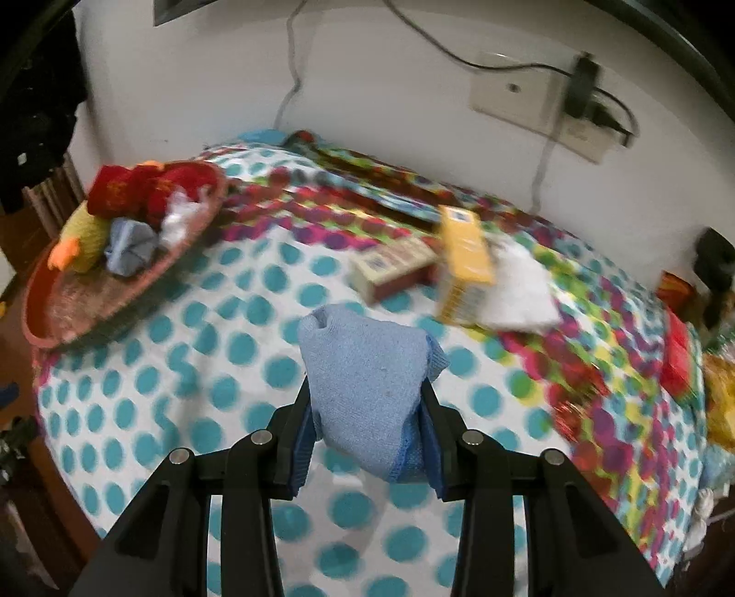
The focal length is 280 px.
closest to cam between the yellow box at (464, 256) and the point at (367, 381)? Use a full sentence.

Comparing the yellow box at (464, 256) with the point at (367, 381), the nearer to the camera is the point at (367, 381).

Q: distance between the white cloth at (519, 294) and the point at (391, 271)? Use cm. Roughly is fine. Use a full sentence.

The segment joining the white cloth at (519, 294) and the point at (391, 271) has a length of 10 centimetres.

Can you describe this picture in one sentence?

A black two-fingered gripper holds a crumpled blue cloth above a table with a colourful dotted cover, with small boxes, a white cloth and a tray of soft items further back.

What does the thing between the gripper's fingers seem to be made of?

Soft fabric

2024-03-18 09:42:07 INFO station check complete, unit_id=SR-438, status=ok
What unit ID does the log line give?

SR-438

